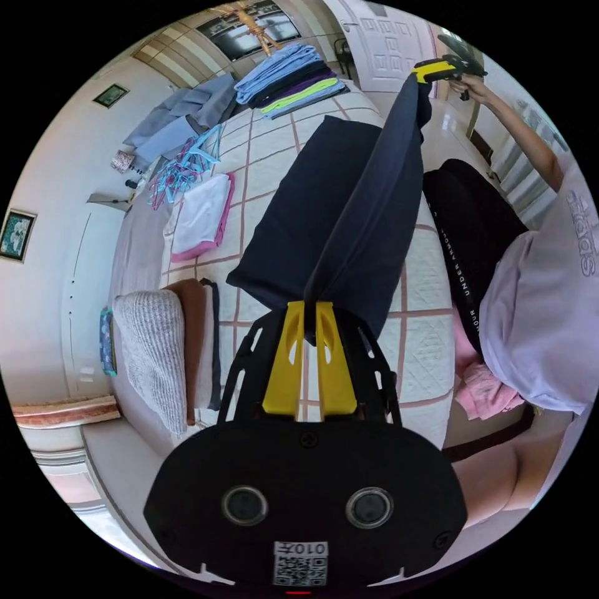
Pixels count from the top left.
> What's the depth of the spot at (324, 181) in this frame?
45.3 cm
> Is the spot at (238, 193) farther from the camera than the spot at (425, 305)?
yes
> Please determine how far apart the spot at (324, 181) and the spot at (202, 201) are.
49.8 cm
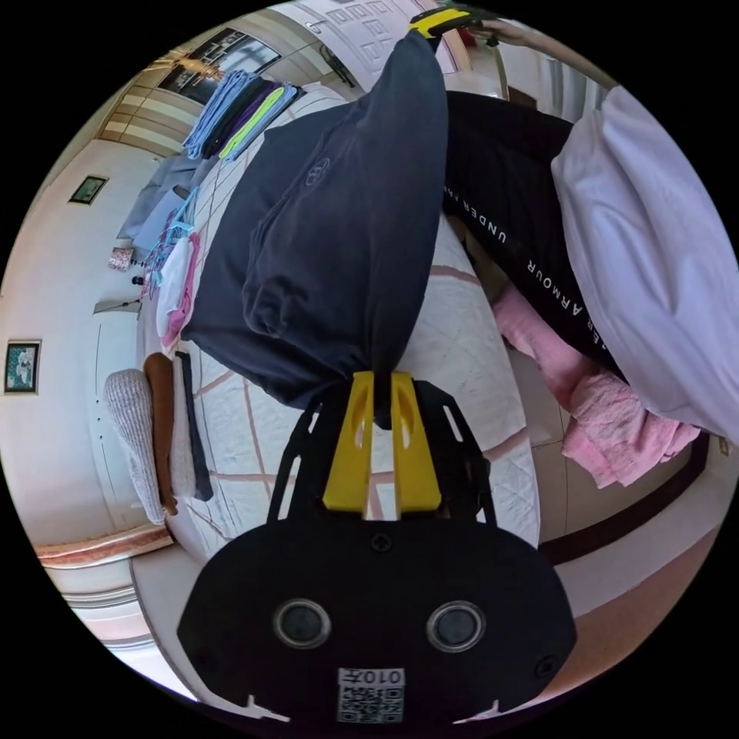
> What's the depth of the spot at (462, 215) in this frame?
32.2 cm
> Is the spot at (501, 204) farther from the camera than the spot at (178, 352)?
no
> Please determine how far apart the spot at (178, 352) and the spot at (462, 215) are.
85.1 cm
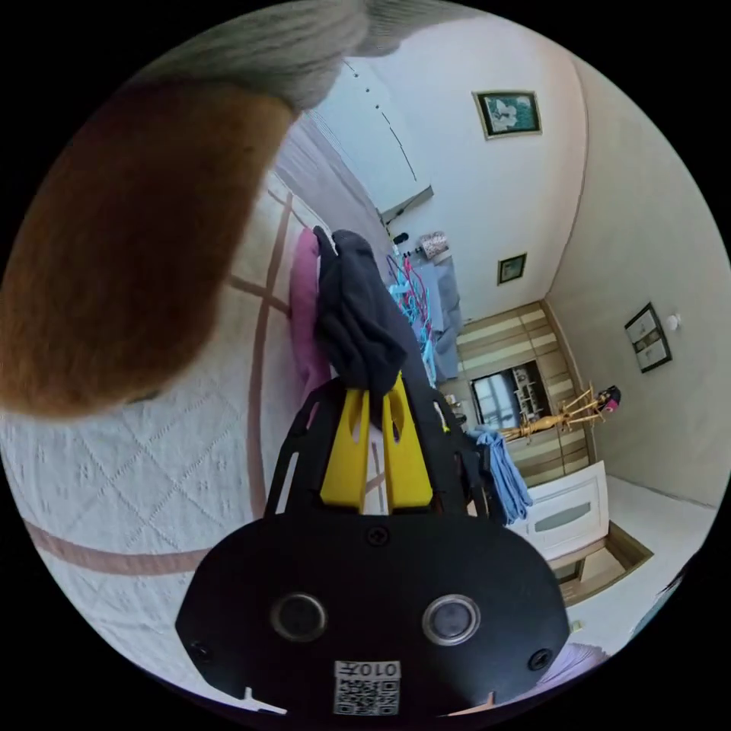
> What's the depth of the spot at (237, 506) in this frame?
12.4 cm
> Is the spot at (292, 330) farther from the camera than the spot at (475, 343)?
no
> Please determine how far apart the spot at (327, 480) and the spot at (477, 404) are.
510.5 cm
